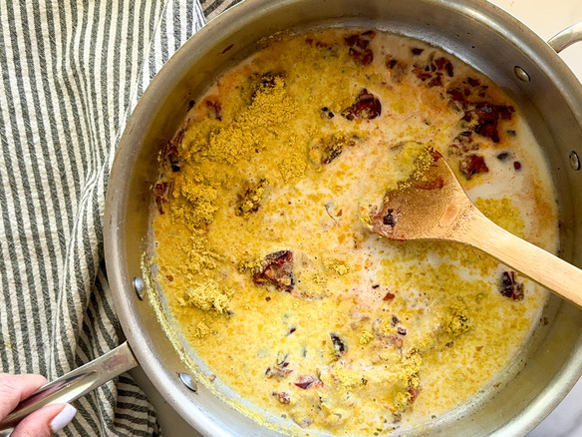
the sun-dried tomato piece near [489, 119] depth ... 56 centimetres
